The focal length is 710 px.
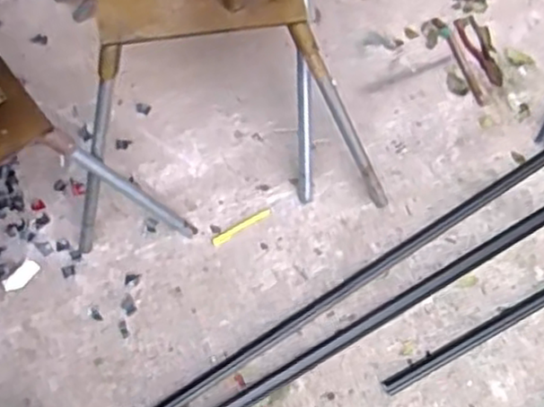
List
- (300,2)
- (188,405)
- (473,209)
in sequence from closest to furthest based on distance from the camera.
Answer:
(300,2), (188,405), (473,209)

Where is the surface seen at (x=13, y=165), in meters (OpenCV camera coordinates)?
(-0.495, -0.070, 1.373)

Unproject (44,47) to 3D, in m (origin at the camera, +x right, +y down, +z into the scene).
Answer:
(-0.461, -0.313, 1.474)

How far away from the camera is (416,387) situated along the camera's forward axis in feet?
4.16

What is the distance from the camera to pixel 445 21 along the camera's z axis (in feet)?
4.98

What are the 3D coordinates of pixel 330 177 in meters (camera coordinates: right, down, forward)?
(0.116, -0.049, 1.404)

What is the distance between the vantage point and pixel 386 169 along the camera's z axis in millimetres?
1412

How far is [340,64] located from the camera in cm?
149.3

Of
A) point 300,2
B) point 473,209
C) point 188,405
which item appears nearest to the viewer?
point 300,2

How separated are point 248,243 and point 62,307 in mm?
366

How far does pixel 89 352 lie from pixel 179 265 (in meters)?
0.23

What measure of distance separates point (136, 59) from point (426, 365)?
0.82m

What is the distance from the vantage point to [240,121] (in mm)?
1450

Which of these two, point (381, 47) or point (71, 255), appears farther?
point (381, 47)

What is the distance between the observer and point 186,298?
4.329ft

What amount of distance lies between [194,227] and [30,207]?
318mm

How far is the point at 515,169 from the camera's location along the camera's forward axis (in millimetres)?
1403

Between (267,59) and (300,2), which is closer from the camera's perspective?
(300,2)

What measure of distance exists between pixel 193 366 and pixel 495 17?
3.122 feet

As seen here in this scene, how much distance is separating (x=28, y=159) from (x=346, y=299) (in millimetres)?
666

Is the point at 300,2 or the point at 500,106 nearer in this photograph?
the point at 300,2

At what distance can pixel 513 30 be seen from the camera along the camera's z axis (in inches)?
59.54

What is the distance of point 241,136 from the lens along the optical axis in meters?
1.44
